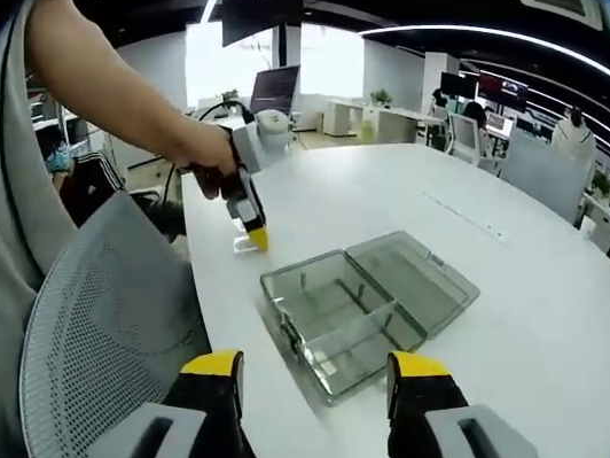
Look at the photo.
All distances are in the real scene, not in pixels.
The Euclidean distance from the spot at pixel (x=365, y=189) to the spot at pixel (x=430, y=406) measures 22.7 inches.
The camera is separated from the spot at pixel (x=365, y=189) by 23.5 inches.
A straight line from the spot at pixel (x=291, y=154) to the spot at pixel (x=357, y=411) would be 33.2 inches long.
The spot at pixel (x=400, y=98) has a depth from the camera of 191.8 inches.
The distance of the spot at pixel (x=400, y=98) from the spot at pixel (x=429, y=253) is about 234.2 inches.
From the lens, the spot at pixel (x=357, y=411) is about 7.0 inches away.
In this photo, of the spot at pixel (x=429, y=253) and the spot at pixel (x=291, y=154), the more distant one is the spot at pixel (x=291, y=154).
